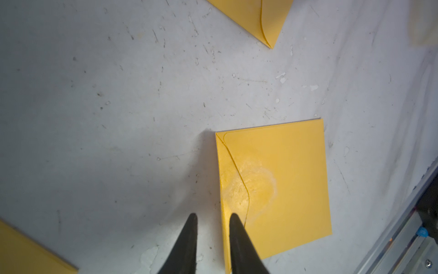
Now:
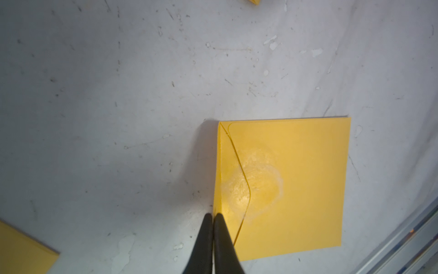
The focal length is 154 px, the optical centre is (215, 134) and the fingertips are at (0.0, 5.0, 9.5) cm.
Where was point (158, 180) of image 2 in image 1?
[184, 190]
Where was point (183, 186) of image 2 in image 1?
[207, 196]
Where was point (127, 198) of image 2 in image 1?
[154, 209]
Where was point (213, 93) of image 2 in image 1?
[236, 114]
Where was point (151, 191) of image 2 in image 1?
[177, 201]
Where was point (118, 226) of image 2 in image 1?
[142, 238]
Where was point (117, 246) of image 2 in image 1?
[139, 260]
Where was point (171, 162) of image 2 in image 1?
[198, 174]
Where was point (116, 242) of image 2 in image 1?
[138, 256]
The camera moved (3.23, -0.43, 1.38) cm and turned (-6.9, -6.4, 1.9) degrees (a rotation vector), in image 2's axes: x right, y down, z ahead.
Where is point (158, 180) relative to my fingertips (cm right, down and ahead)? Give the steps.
In image 1: (184, 190)
Lens distortion: small
Corrected for the turn = (184, 190) rotated by (6.9, 6.4, -1.9) degrees = (204, 170)
Parallax in x = 204 - 158 = 46 px
Pixels from centre = 204 - 215 = -11 px
Depth = (focal length · move right - pixels from centre · move ahead) / parallax = (154 · 3.23 - (-11) · 1.38) / 46 = (497.42 - (-15.18)) / 46 = 512.6 / 46 = 11.1 cm
Right of the camera ≈ -4.1 cm
Down from the camera ≈ 3.0 cm
Offset = (right, down, depth) - fingertips = (-4.1, 3.0, 11.1) - (0.0, 5.0, 9.5) = (-4.1, -2.0, 1.6) cm
Would the fingertips close on that exact spot? no
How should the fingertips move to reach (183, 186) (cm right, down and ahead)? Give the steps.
In image 1: (207, 196)
Lens distortion: small
Corrected for the turn = (207, 196) rotated by (6.9, 6.4, -1.9) degrees = (226, 175)
Parallax in x = 226 - 183 = 43 px
Pixels from centre = 226 - 215 = 11 px
Depth = (focal length · move right - pixels from centre · move ahead) / parallax = (154 · 3.23 - 11 · 1.38) / 43 = (497.42 - 15.18) / 43 = 482.24 / 43 = 11.2 cm
Right of the camera ≈ -2.3 cm
Down from the camera ≈ 3.5 cm
Offset = (right, down, depth) - fingertips = (-2.3, 3.5, 11.2) - (0.0, 5.0, 9.5) = (-2.3, -1.5, 1.7) cm
Would the fingertips close on that exact spot? no
